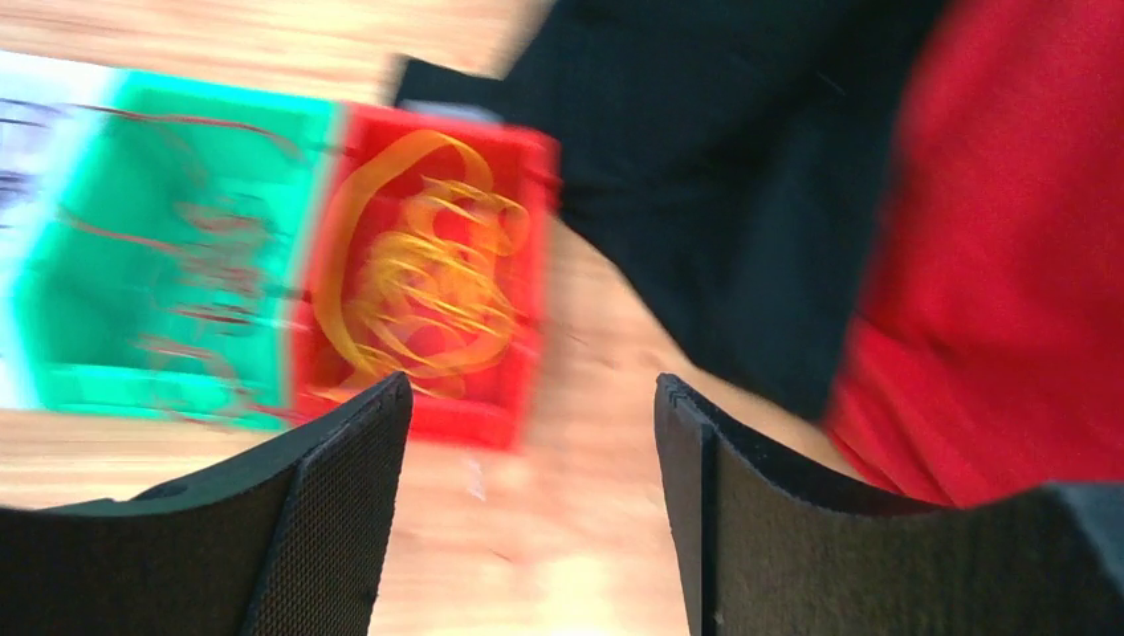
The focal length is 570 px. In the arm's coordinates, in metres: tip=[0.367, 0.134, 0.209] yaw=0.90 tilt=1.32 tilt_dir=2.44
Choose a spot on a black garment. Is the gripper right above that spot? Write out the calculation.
Black garment: at (716, 105)
Spot straight below the gripper: (497, 499)
Gap right in the image ≈ 0.111 m
Gap up in the image ≈ 0.208 m
Image right, in the arm's axes = (cos(yaw), sin(yaw)) = (cos(0.90), sin(0.90)) = (0.622, 0.783)
Image up, in the arm's axes = (-sin(yaw), cos(yaw)) = (-0.783, 0.622)
Move = gap right × image right + gap up × image up = 0.111 × (0.622, 0.783) + 0.208 × (-0.783, 0.622) = (-0.094, 0.216) m
New position = tip + move = (0.367, 0.134) + (-0.094, 0.216) = (0.273, 0.350) m
Distance to move = √((-0.094)² + 0.216²) = 0.236 m
Lined up (within 0.02 m)? 0.236 ≥ 0.02, so no
